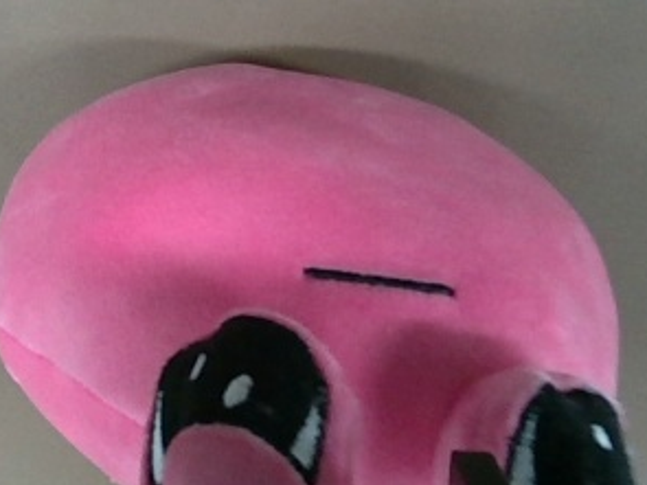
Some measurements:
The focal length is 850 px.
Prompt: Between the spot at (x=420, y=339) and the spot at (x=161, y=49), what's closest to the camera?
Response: The spot at (x=420, y=339)

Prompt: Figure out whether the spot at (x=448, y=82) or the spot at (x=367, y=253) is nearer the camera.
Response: The spot at (x=367, y=253)

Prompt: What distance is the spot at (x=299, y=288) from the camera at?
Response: 19.3 cm

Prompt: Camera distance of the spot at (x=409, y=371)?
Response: 18.8 cm

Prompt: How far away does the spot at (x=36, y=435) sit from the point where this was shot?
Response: 36.3 cm

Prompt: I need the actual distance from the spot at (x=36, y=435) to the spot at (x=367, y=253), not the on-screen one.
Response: 23.0 cm

